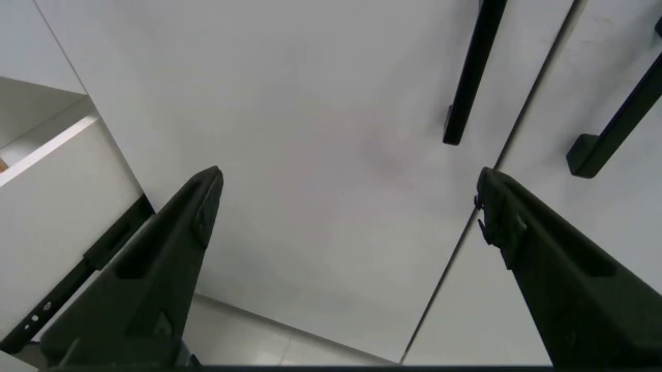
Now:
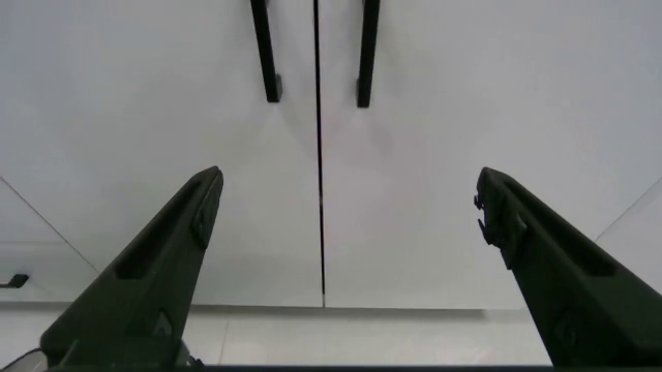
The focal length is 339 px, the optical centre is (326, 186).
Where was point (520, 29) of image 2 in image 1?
out of view
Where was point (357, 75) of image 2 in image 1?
[593, 134]
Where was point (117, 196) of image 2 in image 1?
[228, 201]
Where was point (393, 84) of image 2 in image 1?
[645, 154]
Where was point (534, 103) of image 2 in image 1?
out of view
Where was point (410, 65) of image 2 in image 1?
out of view
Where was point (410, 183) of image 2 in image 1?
hidden
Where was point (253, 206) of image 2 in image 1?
[375, 249]
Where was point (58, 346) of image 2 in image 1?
on the gripper
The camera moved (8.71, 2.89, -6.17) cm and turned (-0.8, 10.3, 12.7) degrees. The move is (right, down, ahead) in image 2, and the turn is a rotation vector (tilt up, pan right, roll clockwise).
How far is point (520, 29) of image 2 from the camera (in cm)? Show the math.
Same point in image 1: out of view, so can't triangulate
Depth ~ 25.5 cm
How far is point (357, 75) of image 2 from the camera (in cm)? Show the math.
Same point in image 1: (593, 134)
Lens distortion: small
With the camera's turn undone = (593, 134) rotated by (0.8, -10.3, -12.7) degrees = (491, 90)
Disparity in x = 491 - 357 = 134 px
Pixels from centre = 491 - 326 = 165 px
Depth = (focal length * move right - pixels from centre * move ahead) / disparity = (339 * 8.71 - 165 * (-6.17)) / 134 = (2952.69 - (-1018.05)) / 134 = 3970.74 / 134 = 29.6 cm
